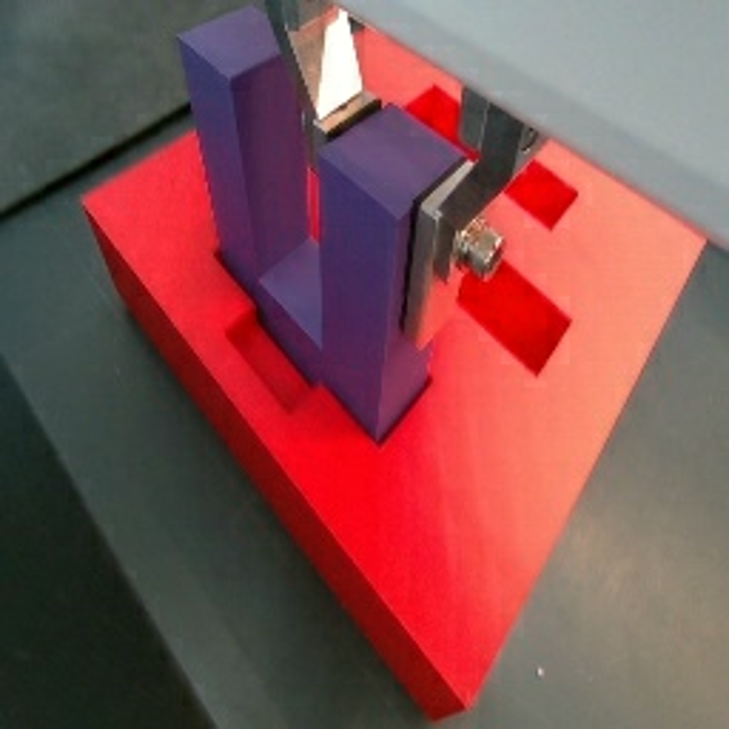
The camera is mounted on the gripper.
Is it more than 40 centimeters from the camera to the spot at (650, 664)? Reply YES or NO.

NO

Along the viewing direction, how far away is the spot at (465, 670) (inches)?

5.4 inches

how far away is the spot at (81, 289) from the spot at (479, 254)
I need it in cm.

23.9 centimeters

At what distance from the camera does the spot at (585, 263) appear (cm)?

22.3 centimeters

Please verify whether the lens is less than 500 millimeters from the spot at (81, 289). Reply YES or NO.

YES

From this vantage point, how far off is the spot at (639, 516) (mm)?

223 millimeters

